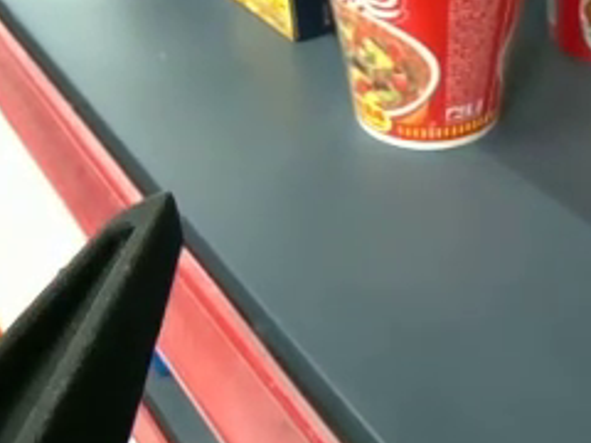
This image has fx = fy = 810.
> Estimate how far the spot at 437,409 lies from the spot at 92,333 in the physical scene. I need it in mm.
I get 191 millimetres.
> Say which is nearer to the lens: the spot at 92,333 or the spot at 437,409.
Closer: the spot at 92,333
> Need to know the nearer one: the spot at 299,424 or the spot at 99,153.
Going with the spot at 299,424.
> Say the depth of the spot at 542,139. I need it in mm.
Maybe 360 millimetres.
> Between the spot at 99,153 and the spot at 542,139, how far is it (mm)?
The distance is about 209 millimetres.
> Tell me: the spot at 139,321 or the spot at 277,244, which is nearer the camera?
The spot at 139,321 sits closer.
